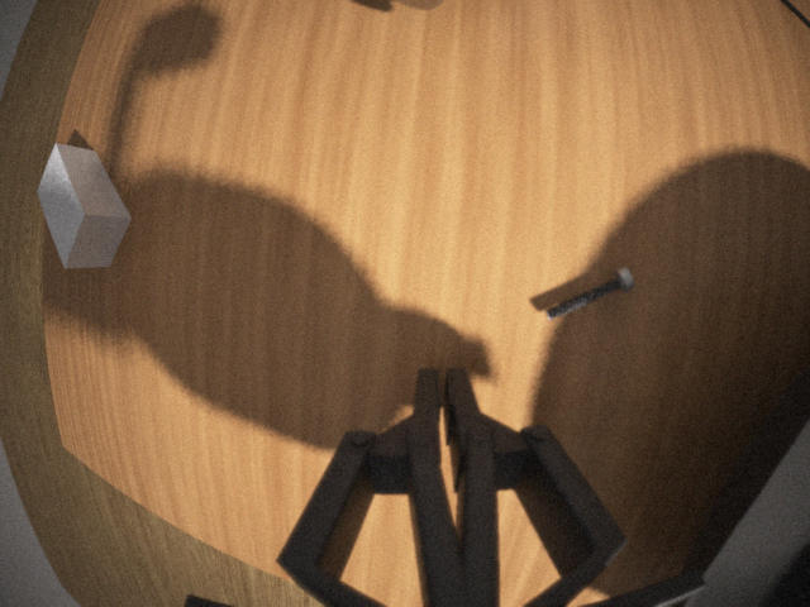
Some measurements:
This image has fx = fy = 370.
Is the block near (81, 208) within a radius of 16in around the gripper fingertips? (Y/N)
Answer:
Y.
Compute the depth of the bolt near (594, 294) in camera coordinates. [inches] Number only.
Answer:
4.1
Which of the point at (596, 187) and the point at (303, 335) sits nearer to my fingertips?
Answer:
point at (303, 335)
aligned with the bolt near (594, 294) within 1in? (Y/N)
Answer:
N.
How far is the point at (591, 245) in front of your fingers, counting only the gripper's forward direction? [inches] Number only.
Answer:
0.6
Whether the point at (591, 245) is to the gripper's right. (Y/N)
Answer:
Y.
